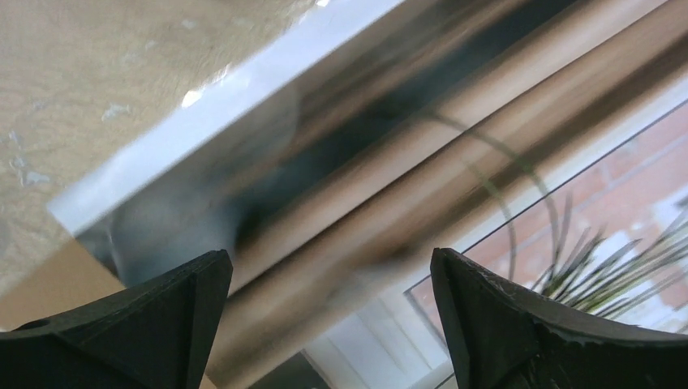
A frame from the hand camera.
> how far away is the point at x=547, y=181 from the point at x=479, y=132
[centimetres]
Around 4.3 cm.
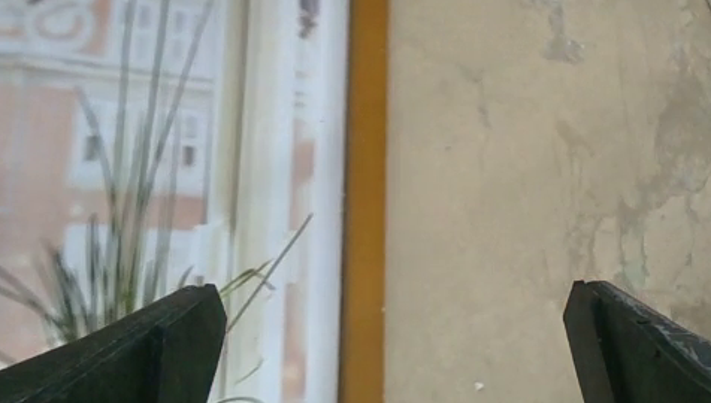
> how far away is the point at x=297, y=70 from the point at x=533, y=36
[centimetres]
Around 16.9 cm.
